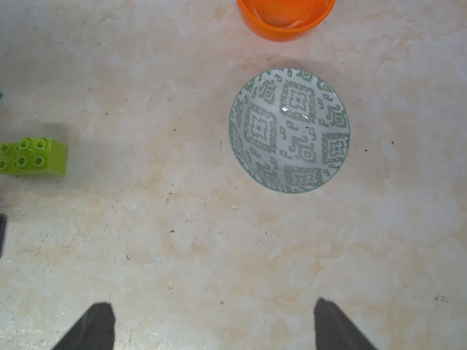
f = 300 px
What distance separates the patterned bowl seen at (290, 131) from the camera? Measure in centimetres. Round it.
32 cm

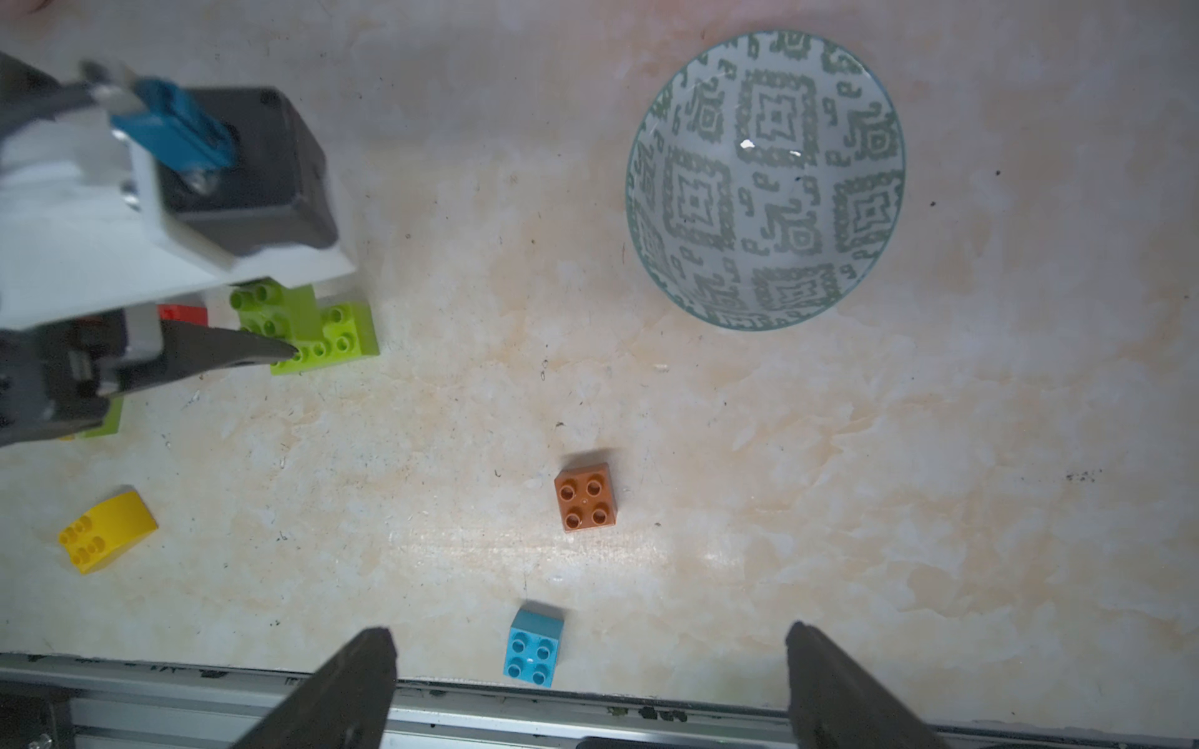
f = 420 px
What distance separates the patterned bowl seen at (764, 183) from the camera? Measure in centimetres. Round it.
21 cm

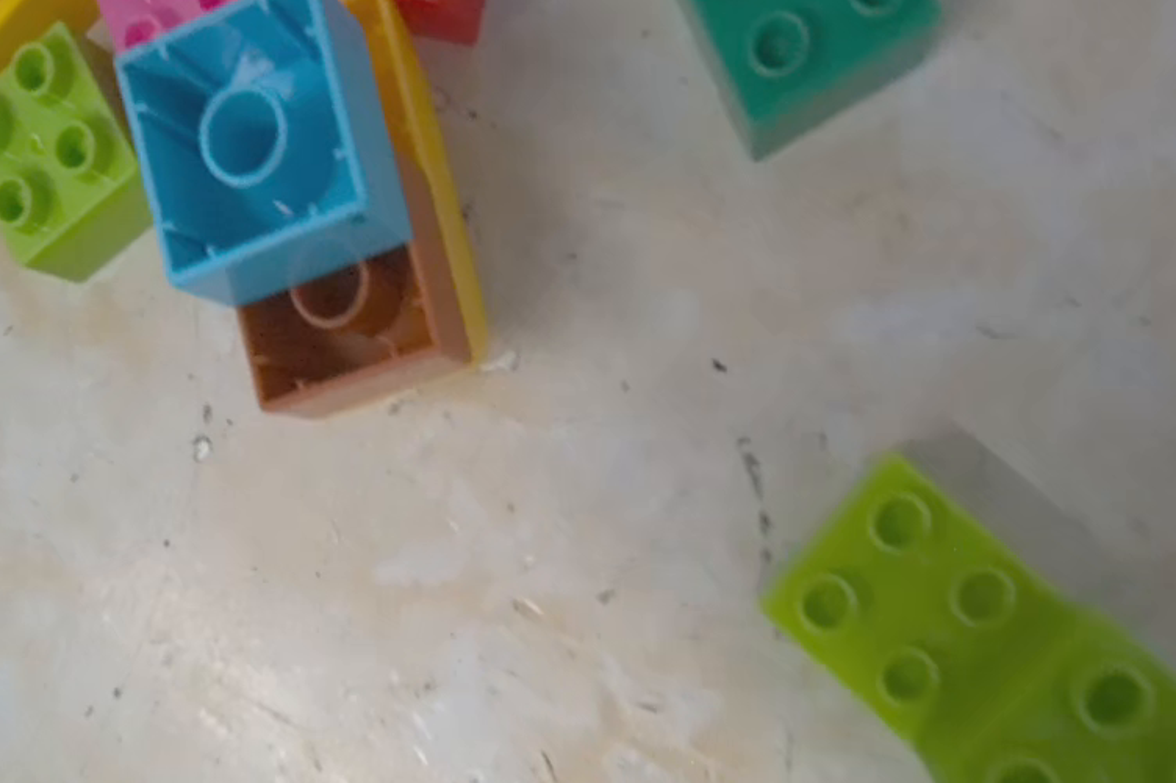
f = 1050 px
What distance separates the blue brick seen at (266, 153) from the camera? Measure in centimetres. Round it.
16 cm

